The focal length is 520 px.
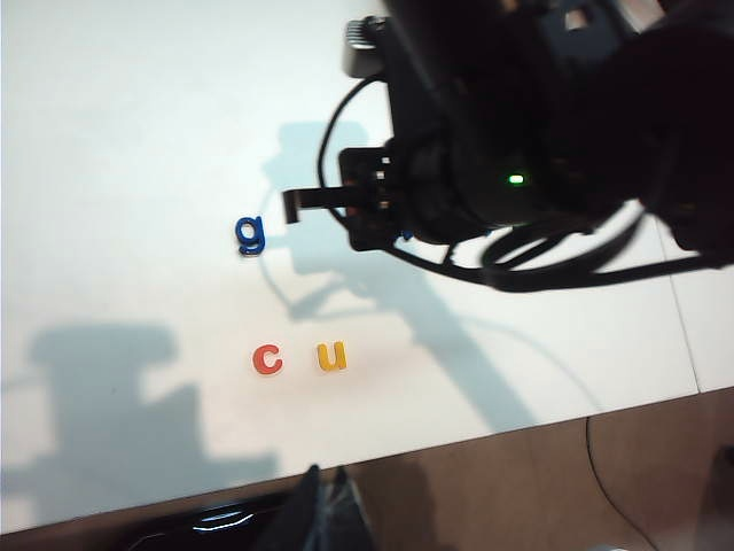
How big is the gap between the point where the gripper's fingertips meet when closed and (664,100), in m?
0.125

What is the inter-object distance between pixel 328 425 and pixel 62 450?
19.0 centimetres

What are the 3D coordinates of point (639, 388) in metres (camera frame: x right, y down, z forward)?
(0.271, 0.115, 0.541)

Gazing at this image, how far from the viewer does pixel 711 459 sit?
1.538 metres

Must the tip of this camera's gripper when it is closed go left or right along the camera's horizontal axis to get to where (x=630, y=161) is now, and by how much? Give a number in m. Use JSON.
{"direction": "right", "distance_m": 0.081}

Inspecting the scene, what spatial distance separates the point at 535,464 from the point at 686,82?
4.465 ft

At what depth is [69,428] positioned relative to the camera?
14.43 inches

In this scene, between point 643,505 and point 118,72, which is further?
point 643,505

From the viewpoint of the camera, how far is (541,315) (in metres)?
0.522

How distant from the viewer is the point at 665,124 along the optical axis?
138mm

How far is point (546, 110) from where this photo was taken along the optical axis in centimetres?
17.4

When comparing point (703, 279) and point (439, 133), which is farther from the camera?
point (703, 279)

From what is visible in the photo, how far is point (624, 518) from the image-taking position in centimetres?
139.3

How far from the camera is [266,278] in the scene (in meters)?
0.437

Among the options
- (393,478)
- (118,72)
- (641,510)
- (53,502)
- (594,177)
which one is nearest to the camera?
(594,177)

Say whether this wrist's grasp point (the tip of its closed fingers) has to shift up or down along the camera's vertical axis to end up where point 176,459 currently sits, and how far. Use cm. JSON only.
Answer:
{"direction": "down", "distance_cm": 9.6}

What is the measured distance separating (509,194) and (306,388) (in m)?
0.278

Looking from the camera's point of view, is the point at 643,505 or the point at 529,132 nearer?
the point at 529,132

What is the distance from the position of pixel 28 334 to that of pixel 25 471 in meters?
0.093

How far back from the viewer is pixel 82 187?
40.6 centimetres

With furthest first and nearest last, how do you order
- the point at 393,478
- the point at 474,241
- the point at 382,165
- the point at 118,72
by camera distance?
the point at 393,478 → the point at 474,241 → the point at 118,72 → the point at 382,165

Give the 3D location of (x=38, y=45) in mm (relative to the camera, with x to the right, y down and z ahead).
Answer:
(-273, -187, 420)

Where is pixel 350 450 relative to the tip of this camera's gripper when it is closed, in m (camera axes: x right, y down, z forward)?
(-0.012, 0.105, 0.333)

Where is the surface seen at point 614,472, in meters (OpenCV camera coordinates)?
(0.641, 0.528, 1.415)

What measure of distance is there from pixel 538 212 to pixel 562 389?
1.172 ft

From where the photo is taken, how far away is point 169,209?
42.4 cm
